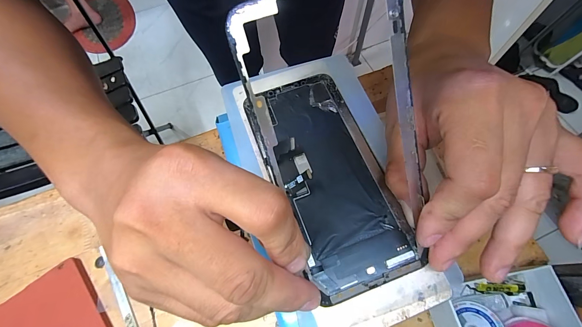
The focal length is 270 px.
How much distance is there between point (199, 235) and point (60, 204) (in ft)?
1.032

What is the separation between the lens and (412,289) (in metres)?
0.159

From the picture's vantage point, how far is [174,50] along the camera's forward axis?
132.3 centimetres

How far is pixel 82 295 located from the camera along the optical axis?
27.9 cm

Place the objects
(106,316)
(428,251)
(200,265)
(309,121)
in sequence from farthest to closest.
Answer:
(106,316) → (309,121) → (428,251) → (200,265)

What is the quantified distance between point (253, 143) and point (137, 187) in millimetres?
95

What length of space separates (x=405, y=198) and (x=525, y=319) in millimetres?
209

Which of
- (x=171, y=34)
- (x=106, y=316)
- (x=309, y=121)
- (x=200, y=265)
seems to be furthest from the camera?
(x=171, y=34)

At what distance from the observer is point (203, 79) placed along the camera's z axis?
1.263 meters

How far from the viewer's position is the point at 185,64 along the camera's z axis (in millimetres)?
1300

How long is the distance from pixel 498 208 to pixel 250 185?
4.73 inches

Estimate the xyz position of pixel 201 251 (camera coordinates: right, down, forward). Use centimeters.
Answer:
(-3.7, 3.6, 11.2)

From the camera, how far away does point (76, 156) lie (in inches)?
6.63

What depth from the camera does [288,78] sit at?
0.727 ft

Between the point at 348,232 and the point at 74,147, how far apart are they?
17.8cm

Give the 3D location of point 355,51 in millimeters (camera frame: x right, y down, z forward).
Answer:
(286, -496, 1210)

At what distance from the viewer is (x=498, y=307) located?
0.851 feet

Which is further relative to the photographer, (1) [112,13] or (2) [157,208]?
(1) [112,13]

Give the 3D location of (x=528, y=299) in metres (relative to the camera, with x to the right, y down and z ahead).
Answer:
(0.226, 0.130, 0.261)

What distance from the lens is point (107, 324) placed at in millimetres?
269

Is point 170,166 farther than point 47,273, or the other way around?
point 47,273

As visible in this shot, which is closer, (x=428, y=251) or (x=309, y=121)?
(x=428, y=251)

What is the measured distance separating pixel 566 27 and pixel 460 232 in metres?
1.514
